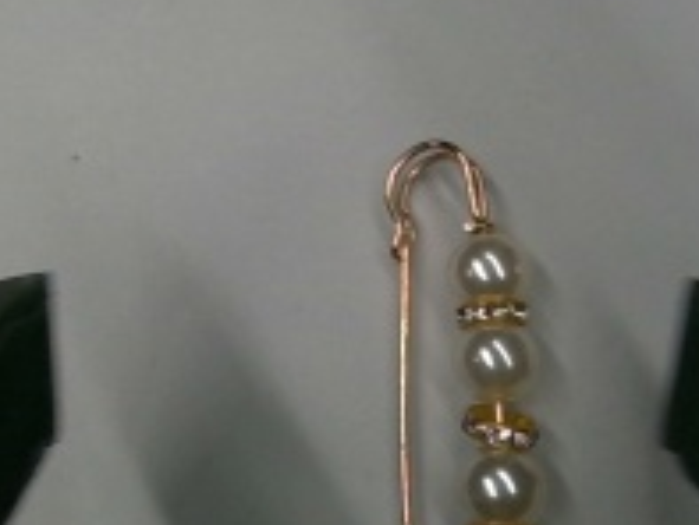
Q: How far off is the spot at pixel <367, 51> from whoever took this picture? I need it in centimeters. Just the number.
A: 12.7
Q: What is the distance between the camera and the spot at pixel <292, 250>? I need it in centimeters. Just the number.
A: 11.9
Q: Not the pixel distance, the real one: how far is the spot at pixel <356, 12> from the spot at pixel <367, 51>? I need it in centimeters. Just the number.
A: 0.8
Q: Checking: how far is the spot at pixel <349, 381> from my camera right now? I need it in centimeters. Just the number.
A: 11.3
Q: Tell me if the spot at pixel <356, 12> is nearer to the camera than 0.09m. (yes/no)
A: no
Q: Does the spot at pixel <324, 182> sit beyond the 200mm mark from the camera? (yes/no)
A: no
